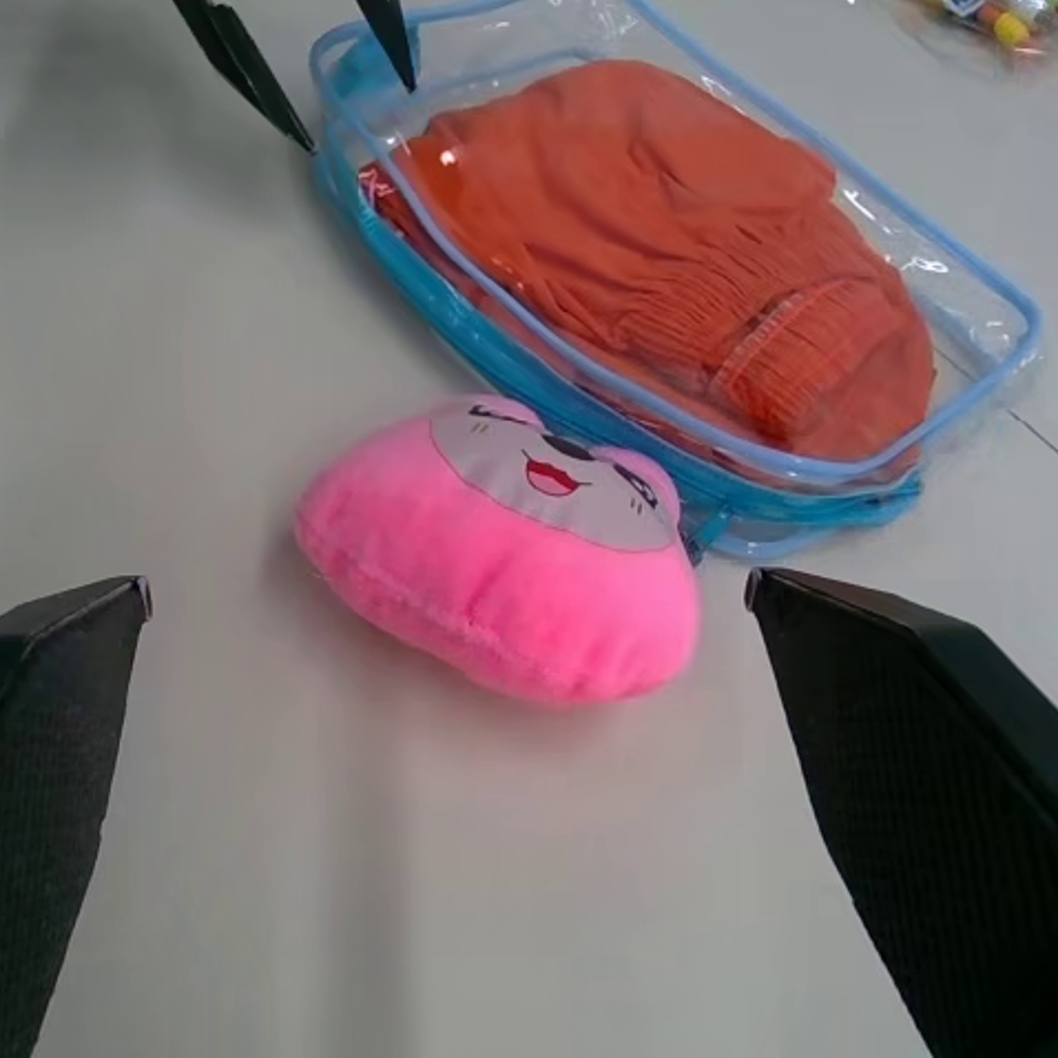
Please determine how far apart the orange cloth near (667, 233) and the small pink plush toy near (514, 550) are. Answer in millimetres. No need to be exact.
172
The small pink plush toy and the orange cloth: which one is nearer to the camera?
small pink plush toy
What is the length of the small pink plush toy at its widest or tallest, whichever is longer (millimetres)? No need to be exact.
89
